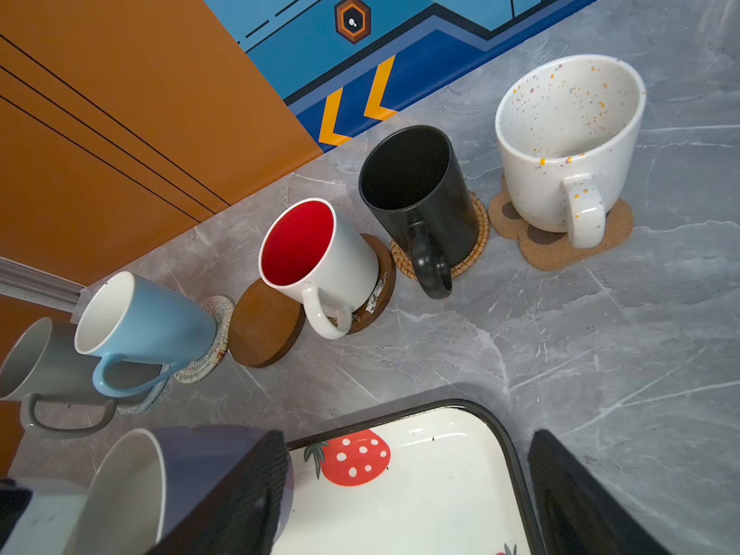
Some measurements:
Operator: Find: distance between gripper tips and the tray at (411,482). [millimetres] Roughly is fine. Digits only.
Robot: 178
Operator: Whether the red-lined cup is to the gripper's right. Reply YES or NO.
Robot: NO
Operator: left or right of the jaws: the cream mug at (571,110)
Robot: right
Operator: how much further forward from the jaw tips to the black mug at (411,183)
[millimetres] Roughly is fine. Digits only.
Robot: 235
Operator: how much left or right till im lined up with the black mug at (411,183)
[millimetres] Roughly is fine. Digits only. Positive means right.
Robot: +3
